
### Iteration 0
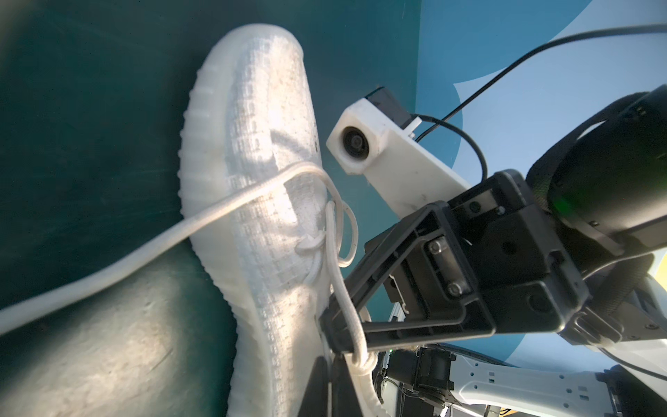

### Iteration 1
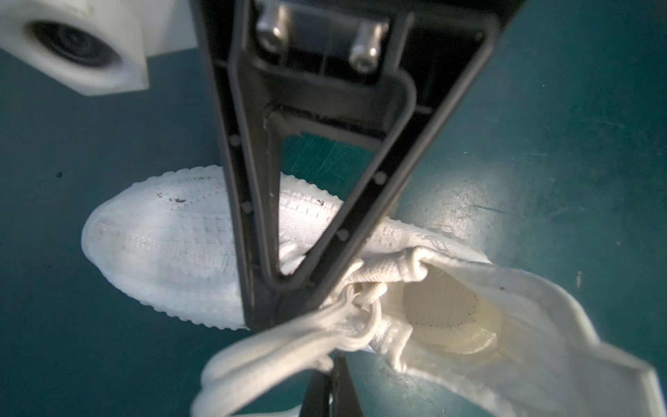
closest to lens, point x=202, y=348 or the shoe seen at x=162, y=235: the shoe seen at x=162, y=235
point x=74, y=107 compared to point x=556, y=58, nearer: point x=74, y=107
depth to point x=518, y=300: 8.5 centimetres
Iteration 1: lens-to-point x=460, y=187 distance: 17.3 centimetres
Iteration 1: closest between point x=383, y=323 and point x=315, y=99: point x=315, y=99
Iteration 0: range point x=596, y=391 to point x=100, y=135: 62.5 centimetres
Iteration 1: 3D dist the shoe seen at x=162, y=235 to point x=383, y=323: 11.3 centimetres
